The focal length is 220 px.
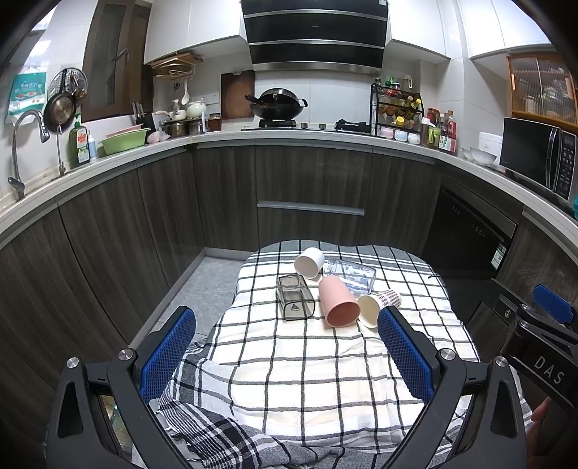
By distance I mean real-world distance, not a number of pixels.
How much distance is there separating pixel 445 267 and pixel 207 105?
1949mm

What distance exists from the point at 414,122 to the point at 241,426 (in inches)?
64.90

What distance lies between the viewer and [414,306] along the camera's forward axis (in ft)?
1.569

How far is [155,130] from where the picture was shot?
1274 millimetres

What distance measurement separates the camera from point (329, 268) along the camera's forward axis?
1.795 feet

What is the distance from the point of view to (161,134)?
4.080ft

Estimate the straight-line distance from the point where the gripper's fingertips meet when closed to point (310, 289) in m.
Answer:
0.427

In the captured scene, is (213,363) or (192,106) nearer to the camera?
(213,363)

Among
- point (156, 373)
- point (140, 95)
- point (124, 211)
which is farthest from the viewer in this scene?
point (140, 95)

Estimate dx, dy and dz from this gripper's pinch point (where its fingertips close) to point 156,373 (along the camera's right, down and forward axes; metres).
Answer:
(-0.051, 0.016, -0.065)

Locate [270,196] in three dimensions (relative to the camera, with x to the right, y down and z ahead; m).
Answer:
(-0.087, -0.261, 1.198)

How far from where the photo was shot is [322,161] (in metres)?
1.052

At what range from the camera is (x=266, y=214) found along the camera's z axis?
1256 millimetres

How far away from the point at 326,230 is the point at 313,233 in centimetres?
7.8

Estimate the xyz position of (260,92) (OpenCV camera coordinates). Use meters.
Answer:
(-0.192, -1.138, 1.375)

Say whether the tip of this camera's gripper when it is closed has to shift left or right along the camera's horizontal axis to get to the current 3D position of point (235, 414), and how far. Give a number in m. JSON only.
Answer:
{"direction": "left", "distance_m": 0.079}

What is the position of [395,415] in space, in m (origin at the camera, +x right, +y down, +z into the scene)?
(0.181, 0.285, 0.253)

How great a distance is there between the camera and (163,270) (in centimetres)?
100.9

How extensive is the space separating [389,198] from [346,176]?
26.1 centimetres

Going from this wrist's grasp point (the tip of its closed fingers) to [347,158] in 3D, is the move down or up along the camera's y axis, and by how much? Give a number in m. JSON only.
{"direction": "up", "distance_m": 0.463}

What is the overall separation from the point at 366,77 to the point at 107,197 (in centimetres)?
170.2

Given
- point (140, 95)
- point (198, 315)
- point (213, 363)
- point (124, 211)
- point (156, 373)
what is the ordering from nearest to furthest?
point (156, 373), point (213, 363), point (124, 211), point (198, 315), point (140, 95)

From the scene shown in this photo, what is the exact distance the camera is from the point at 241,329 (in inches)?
16.92

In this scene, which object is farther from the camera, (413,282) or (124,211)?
(124,211)

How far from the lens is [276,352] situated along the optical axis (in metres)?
0.385

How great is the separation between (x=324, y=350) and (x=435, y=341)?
10.17 inches
